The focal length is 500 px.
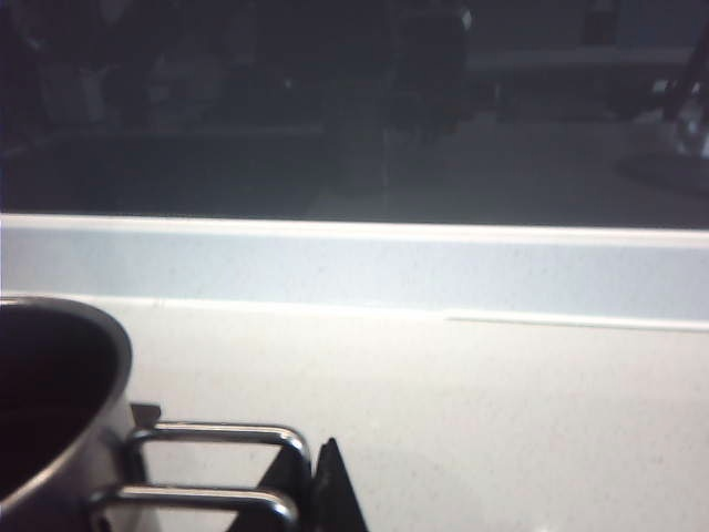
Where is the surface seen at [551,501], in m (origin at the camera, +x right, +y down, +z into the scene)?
(0.072, 0.090, 0.192)

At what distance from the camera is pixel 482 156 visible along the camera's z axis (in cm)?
30.7

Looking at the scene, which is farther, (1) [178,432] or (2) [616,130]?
(2) [616,130]

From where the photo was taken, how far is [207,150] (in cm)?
32.4

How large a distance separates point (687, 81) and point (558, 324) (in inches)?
6.01

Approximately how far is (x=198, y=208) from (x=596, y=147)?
25.3 centimetres

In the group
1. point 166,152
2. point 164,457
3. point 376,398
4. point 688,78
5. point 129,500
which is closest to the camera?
point 129,500

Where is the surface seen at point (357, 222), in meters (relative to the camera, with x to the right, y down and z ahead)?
(-0.002, -0.028, 0.331)

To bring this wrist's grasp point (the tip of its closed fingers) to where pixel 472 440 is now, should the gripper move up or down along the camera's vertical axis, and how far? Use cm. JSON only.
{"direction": "down", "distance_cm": 4.0}

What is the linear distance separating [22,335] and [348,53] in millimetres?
238

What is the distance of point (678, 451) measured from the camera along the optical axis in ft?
0.700

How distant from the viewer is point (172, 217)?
0.346m

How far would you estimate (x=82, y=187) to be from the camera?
0.344 m

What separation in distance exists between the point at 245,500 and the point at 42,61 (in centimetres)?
33.5

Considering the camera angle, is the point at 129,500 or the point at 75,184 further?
the point at 75,184

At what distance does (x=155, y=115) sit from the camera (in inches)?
12.56

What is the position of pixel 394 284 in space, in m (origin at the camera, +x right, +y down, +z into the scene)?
(0.022, 0.013, 0.319)

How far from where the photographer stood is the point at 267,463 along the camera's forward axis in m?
0.214

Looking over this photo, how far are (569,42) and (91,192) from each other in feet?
1.031

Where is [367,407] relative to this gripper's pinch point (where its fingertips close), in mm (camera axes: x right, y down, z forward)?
(12, 32, 148)

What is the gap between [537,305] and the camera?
0.310 meters

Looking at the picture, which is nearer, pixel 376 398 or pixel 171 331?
pixel 376 398

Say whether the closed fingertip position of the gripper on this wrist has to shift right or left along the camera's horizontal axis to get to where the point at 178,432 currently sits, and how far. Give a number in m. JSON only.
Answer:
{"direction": "left", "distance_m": 0.025}

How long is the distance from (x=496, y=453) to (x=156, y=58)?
28.7 centimetres

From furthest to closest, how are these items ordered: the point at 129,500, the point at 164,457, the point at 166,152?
the point at 166,152, the point at 164,457, the point at 129,500

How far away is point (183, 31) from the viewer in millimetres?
297

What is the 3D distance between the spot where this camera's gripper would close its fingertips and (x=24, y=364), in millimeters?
69
